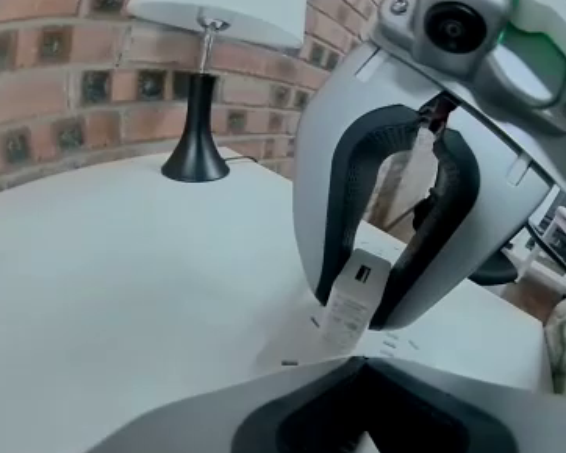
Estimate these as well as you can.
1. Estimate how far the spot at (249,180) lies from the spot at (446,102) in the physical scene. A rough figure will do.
They're about 298 mm apart.
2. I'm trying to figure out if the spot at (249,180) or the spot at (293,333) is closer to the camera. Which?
Pretty sure it's the spot at (293,333).
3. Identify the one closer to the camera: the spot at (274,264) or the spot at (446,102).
Looks like the spot at (446,102).
